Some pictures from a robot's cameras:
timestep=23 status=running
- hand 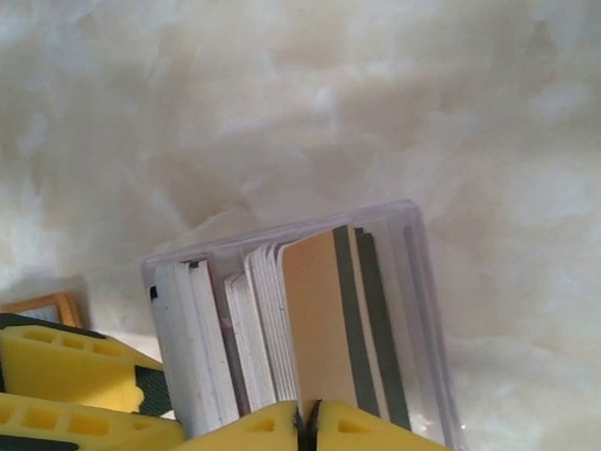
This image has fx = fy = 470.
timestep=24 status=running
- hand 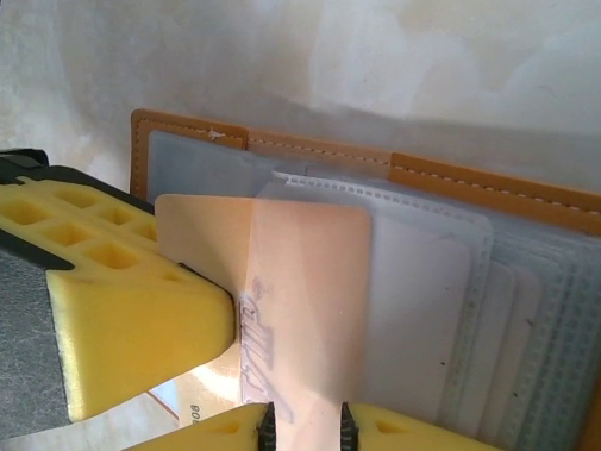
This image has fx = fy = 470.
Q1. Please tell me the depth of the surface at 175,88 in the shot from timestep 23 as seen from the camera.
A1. around 21 cm

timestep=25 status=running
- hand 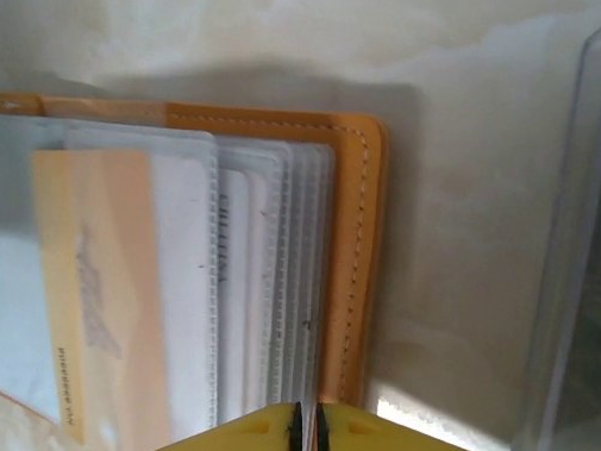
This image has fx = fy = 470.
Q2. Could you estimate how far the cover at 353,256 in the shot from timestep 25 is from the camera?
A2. around 9 cm

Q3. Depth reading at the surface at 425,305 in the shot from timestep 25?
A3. around 9 cm

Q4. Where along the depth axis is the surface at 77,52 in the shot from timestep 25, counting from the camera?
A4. around 13 cm

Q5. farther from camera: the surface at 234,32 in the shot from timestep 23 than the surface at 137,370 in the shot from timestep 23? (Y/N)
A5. Y

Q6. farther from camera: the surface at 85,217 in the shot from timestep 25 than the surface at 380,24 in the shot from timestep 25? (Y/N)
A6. Y

